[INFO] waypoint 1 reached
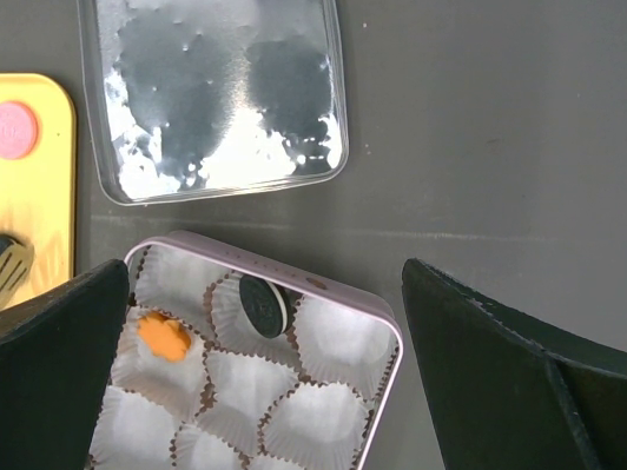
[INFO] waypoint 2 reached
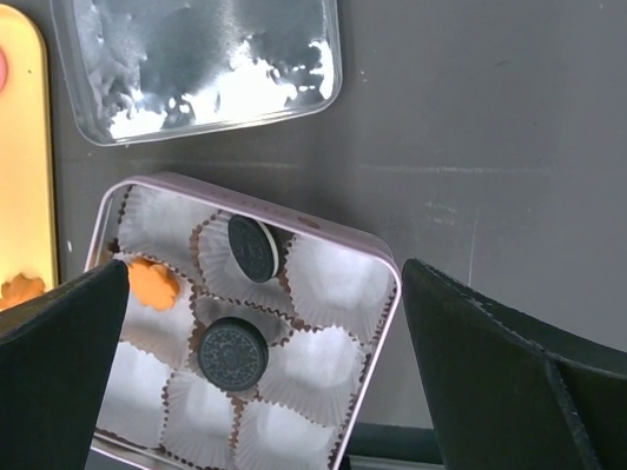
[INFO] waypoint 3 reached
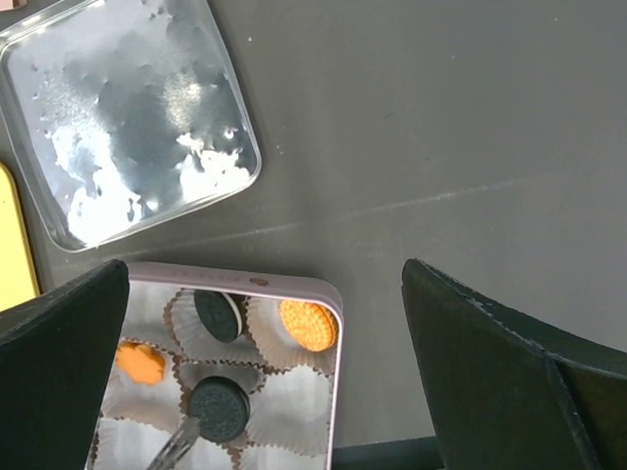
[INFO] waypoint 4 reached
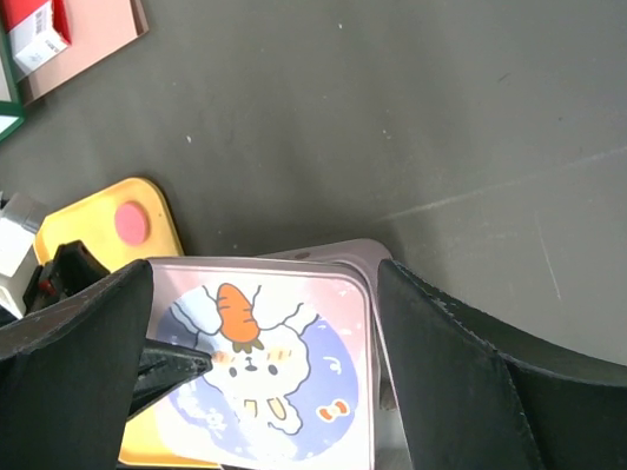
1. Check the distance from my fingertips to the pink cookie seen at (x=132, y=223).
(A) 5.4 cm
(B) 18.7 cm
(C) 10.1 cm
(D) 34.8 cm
(D) 34.8 cm
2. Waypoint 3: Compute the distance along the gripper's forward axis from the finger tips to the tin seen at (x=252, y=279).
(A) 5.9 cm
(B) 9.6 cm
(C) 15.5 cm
(B) 9.6 cm
